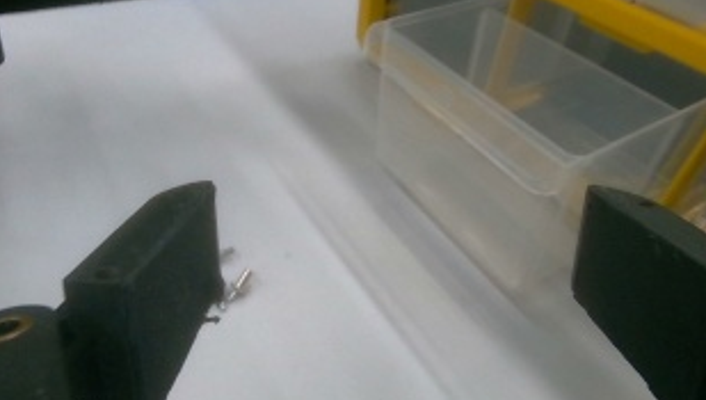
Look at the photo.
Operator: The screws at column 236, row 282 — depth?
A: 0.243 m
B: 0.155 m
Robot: A: 0.243 m
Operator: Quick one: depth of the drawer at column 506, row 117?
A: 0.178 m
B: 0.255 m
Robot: A: 0.178 m
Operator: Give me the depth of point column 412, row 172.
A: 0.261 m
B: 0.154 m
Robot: A: 0.261 m
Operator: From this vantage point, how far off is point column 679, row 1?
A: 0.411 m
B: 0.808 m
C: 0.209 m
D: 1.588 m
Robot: C: 0.209 m
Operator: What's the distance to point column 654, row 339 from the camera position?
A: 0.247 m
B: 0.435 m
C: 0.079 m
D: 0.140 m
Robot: C: 0.079 m
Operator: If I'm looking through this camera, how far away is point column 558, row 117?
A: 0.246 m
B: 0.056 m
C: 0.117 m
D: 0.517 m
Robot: A: 0.246 m
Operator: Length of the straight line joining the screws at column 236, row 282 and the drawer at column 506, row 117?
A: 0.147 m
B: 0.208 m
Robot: A: 0.147 m
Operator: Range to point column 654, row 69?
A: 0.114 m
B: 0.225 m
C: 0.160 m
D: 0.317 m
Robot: B: 0.225 m
